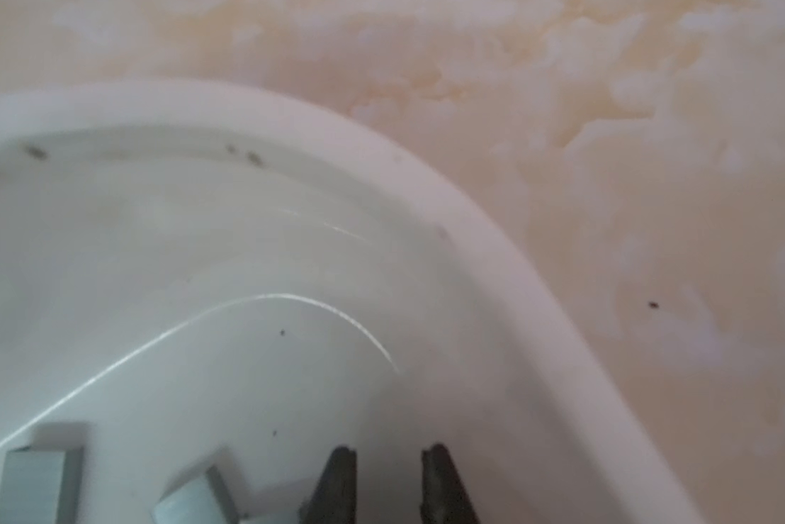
Of the two upright gridlines in a rule-of-thirds overlay, which one, left or right, is closer to the white tray located at (x=228, y=106)? left
If the image centre were the origin and the x-axis pointed right, would the white tray located at (x=228, y=106)'s x value be positive or negative? negative
